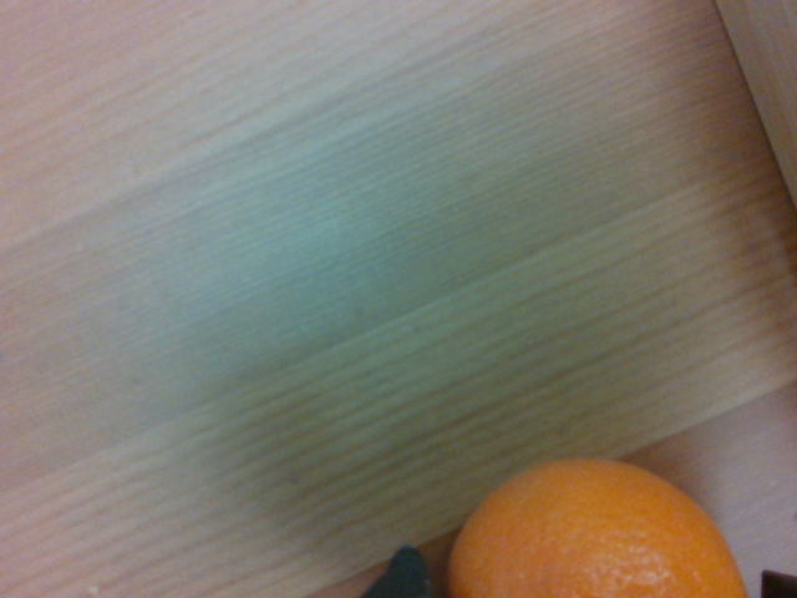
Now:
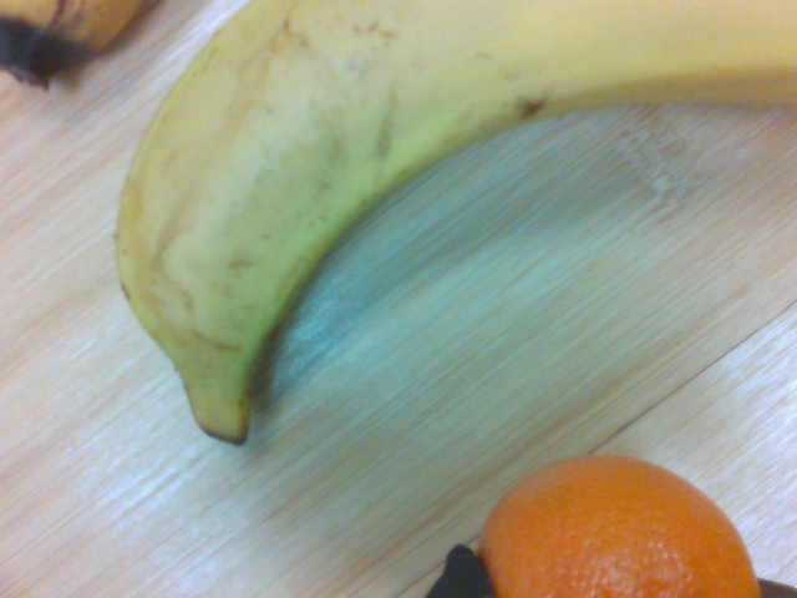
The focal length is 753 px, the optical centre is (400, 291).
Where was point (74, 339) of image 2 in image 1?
out of view
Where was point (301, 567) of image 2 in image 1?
out of view
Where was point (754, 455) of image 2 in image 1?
out of view
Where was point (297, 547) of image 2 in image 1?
out of view
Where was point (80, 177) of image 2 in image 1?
out of view
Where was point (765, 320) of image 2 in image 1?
out of view
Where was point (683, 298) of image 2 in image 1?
out of view
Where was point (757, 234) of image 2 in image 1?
out of view
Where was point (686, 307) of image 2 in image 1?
out of view
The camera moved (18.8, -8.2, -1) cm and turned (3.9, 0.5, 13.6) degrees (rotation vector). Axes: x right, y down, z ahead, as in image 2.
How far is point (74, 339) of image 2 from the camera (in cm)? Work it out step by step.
In image 1: out of view, so can't triangulate
Estimated depth ≈ 16.7 cm
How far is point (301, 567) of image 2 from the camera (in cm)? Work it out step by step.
In image 1: out of view, so can't triangulate
Estimated depth ≈ 16.9 cm
